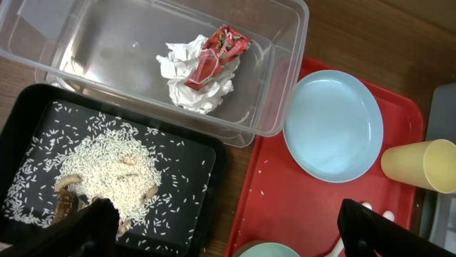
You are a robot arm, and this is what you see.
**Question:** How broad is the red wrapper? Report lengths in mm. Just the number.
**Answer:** 40

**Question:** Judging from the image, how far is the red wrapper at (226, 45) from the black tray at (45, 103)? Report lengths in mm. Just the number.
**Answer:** 264

